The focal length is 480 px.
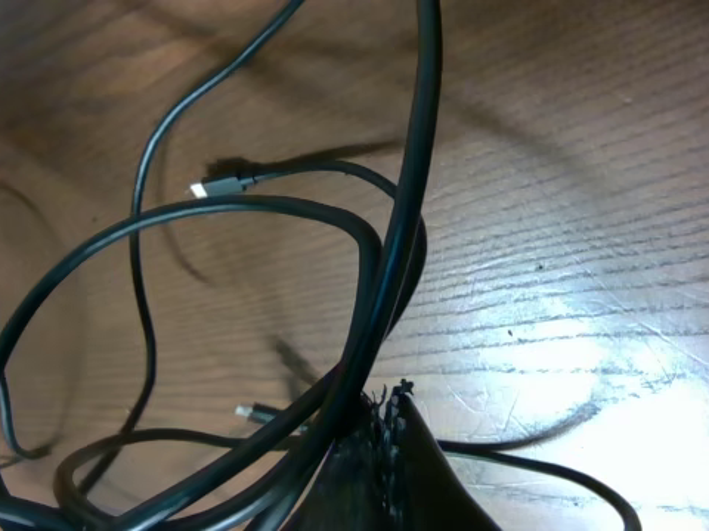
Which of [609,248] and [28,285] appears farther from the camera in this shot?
[28,285]

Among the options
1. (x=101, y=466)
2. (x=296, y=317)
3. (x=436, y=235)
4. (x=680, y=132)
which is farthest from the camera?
(x=101, y=466)

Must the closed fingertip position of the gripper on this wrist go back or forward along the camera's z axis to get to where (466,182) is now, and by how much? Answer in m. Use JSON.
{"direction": "forward", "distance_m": 0.084}

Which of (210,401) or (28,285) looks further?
(28,285)

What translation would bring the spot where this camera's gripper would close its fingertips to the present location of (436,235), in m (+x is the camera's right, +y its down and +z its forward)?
(0.031, -0.047, 0.097)

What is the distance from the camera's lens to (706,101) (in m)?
0.140

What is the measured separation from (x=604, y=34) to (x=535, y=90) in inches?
0.99

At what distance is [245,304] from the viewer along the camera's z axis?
0.248 meters

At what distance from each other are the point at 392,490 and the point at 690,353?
15.3 cm

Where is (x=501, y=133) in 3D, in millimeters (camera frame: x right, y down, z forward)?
(52, -47, 169)

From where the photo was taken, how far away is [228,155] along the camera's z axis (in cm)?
22.2

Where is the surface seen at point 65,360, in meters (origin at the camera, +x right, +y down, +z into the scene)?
(-0.202, 0.067, 0.338)

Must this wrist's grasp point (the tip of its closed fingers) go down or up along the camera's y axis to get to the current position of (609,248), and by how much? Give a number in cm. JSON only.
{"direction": "up", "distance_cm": 4.0}

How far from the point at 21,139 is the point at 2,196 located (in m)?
0.049

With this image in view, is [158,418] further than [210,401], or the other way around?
[158,418]

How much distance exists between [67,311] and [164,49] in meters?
0.192

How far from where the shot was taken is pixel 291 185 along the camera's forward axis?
212 mm

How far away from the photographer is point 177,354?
0.284 m

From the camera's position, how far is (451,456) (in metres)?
0.225

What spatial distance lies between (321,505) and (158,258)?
0.753ft

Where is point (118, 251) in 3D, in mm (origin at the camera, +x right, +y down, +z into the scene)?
(-134, -8, 276)

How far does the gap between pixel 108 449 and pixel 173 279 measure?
17.5 centimetres

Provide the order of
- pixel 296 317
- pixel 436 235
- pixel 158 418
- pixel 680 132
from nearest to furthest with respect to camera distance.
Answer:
pixel 680 132 → pixel 436 235 → pixel 296 317 → pixel 158 418

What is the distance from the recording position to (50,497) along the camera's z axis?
0.422 m

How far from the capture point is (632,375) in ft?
0.579

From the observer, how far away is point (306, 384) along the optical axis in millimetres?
248

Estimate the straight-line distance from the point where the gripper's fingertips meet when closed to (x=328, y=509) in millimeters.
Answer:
35
